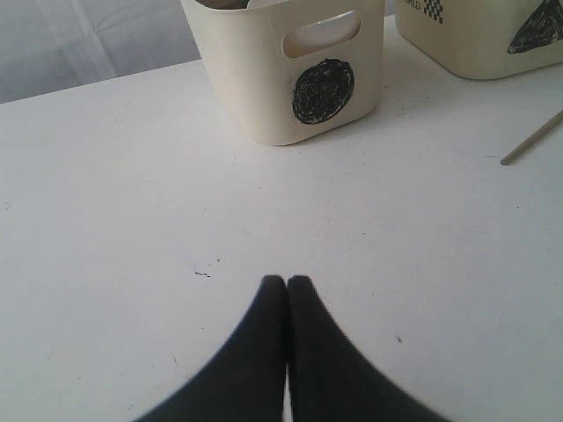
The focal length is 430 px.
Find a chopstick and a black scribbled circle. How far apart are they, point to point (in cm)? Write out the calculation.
Chopstick: at (542, 132), depth ≈ 41.1 cm
Black scribbled circle: at (323, 90), depth ≈ 43.0 cm
Offset across the image ≈ 20.8 cm
Depth offset = 43.0 − 41.1 = 1.9 cm
Straight-line distance = √(offset across the image² + depth offset²) = √(20.8² + 1.9²) = 20.9 cm
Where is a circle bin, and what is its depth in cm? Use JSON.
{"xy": [290, 91], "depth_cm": 41.7}
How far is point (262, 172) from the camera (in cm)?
43.9
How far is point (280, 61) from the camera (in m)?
0.39
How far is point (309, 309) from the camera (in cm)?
9.6
